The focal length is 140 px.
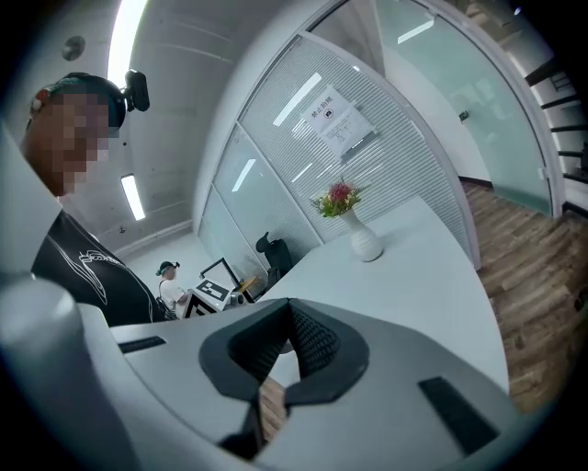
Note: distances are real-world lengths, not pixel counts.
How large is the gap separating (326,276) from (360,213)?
0.614m

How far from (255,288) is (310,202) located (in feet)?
5.913

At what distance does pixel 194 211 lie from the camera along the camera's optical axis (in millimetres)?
2912

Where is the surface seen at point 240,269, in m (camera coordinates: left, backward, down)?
(1.042, -2.563, 0.723)

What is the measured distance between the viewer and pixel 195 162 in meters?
2.125

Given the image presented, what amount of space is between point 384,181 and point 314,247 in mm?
843

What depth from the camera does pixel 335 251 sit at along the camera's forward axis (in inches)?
33.46

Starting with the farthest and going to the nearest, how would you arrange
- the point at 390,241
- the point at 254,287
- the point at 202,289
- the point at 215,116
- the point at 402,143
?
the point at 254,287 > the point at 215,116 > the point at 402,143 > the point at 390,241 > the point at 202,289

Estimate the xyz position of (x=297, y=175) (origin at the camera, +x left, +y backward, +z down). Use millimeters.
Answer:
(-30, -1167, -505)

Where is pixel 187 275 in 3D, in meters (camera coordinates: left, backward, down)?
(2.730, -3.002, 1.100)

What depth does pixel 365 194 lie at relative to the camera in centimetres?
91.1

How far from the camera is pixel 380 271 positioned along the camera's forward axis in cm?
37.8

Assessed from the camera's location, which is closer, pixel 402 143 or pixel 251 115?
pixel 402 143

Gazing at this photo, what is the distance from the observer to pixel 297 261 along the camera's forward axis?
1.580m

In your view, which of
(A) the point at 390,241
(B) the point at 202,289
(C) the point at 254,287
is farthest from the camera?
(C) the point at 254,287

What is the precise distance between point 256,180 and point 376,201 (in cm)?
119.5

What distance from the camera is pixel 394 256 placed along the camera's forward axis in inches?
15.50

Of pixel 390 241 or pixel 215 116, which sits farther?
pixel 215 116

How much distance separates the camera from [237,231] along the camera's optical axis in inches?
81.80

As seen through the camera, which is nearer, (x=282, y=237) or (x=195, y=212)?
(x=282, y=237)

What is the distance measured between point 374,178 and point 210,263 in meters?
4.022

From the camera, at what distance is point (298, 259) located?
1558 millimetres

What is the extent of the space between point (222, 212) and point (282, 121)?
1.672 m
